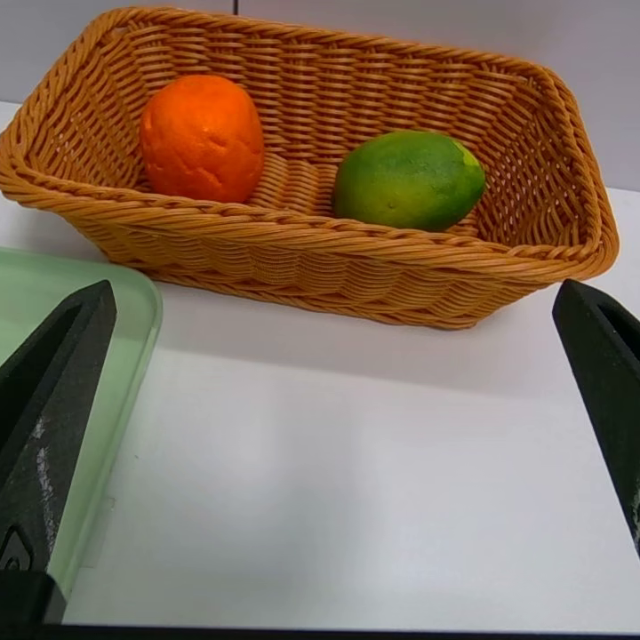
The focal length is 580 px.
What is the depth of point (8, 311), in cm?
32.4
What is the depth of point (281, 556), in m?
0.252
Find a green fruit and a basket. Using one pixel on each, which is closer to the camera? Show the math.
Green fruit: pixel (410, 176), depth: about 31.5 cm
Basket: pixel (343, 87), depth: about 38.5 cm
Comparison: 31.5 < 38.5
Answer: green fruit
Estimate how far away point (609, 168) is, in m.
0.443
